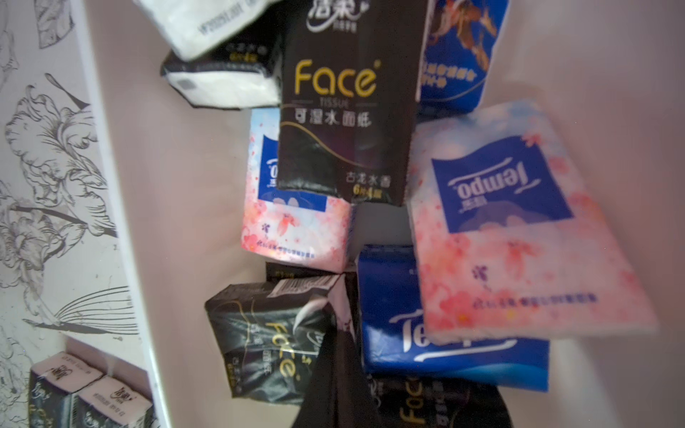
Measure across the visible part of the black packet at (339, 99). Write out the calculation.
Actual size ≈ 4.2 cm
Opposite edges: (283, 97), (417, 103)
Size in pixels = √((417 − 283)² + (103 − 97)²) = 134 px
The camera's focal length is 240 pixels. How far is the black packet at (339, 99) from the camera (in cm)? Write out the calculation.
Depth = focal length × actual size ÷ size in pixels = 240 × 4.2 ÷ 134 = 7.5 cm
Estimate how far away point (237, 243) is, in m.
0.124
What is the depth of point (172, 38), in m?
0.072
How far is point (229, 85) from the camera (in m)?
0.090
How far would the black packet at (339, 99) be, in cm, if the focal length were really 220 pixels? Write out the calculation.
Depth = focal length × actual size ÷ size in pixels = 220 × 4.2 ÷ 134 = 6.9 cm
